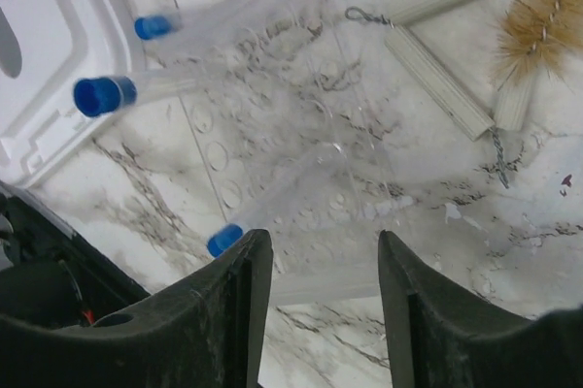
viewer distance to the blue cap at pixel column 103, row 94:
14.1 cm.
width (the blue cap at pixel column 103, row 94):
1.2 cm.
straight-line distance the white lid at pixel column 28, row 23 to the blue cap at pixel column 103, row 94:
19.4 cm.
